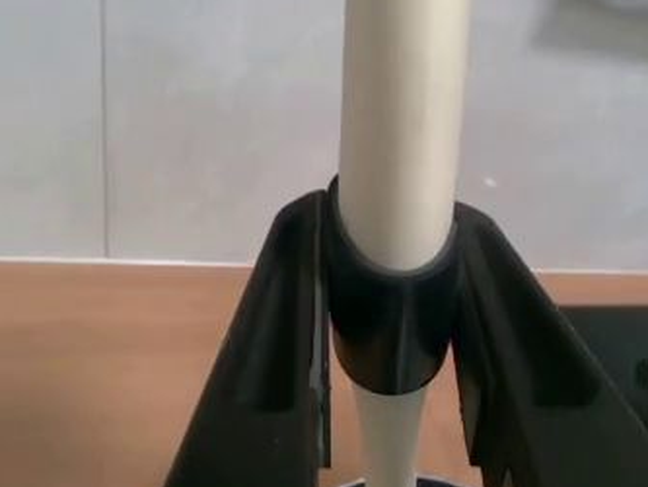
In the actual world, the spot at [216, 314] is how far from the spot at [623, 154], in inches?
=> 20
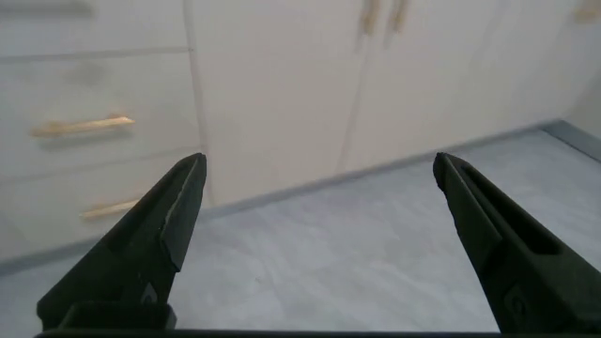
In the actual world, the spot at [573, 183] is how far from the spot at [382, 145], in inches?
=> 39
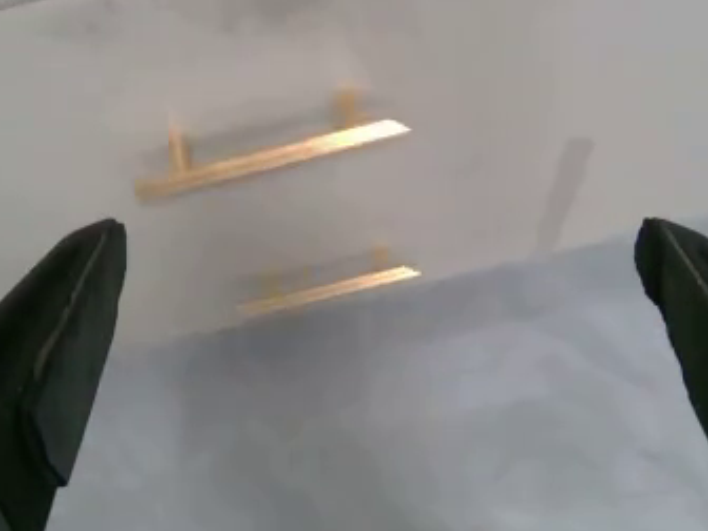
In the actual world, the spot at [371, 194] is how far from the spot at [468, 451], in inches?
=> 15
